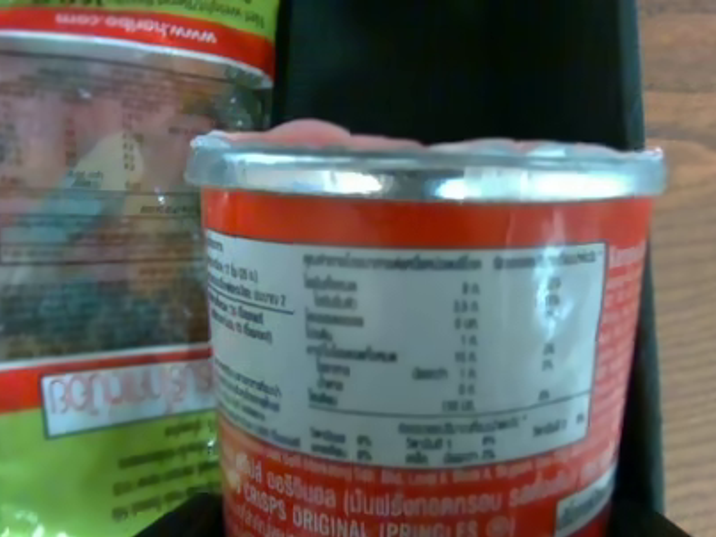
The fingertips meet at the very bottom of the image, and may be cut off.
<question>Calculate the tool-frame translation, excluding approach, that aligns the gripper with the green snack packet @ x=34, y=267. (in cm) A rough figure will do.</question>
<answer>Left 7 centimeters / up 3 centimeters</answer>
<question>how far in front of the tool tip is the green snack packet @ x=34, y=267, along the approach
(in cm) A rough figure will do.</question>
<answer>4 centimeters</answer>
